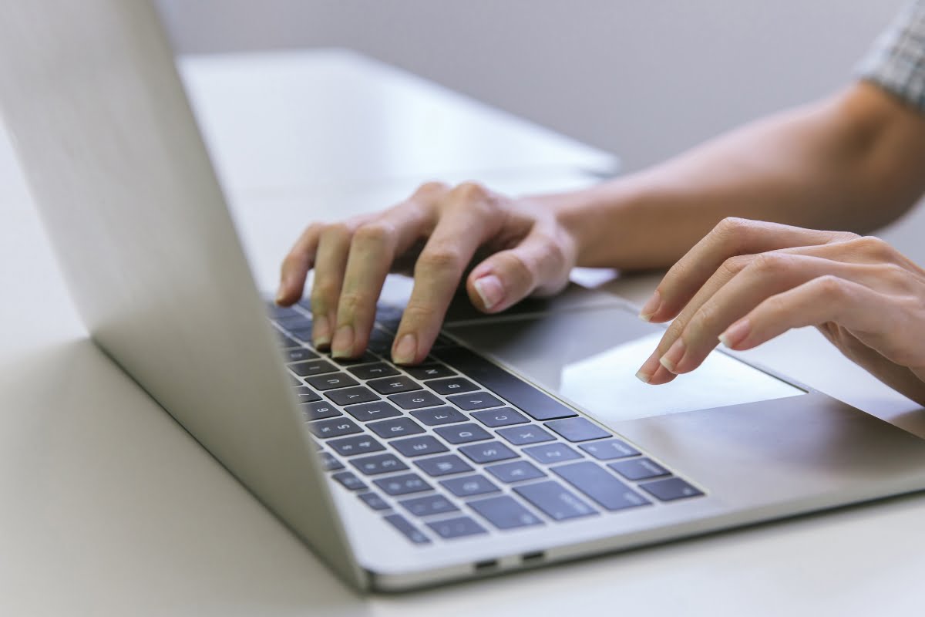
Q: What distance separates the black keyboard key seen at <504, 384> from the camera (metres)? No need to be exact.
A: Depth: 0.66 m.
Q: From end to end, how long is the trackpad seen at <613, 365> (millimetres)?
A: Best guess, 154 mm.
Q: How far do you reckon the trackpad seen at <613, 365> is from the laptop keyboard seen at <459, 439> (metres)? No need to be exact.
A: roughly 0.11 m
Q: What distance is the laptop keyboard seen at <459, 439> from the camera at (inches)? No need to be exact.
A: It's roughly 24 in from the lens.
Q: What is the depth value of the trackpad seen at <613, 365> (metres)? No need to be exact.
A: Depth: 0.69 m.
